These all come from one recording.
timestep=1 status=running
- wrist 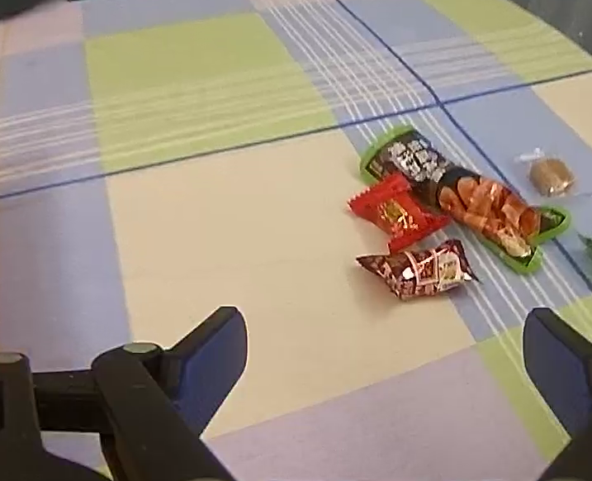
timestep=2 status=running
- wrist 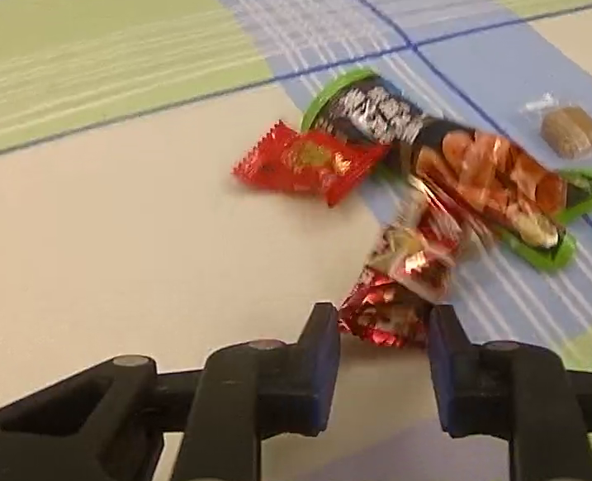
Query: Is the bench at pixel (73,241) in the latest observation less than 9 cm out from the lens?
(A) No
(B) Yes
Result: A
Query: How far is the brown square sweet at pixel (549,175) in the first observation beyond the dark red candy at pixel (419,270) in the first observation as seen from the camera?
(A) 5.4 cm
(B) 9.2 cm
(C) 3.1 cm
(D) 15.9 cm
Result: A
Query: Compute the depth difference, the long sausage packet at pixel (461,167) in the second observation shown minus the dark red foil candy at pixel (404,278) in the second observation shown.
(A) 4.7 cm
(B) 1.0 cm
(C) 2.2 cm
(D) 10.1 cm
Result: A
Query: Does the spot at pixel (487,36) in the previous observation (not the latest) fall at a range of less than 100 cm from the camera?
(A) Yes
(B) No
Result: A
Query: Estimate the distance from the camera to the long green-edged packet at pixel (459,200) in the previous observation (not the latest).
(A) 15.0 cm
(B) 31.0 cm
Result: B
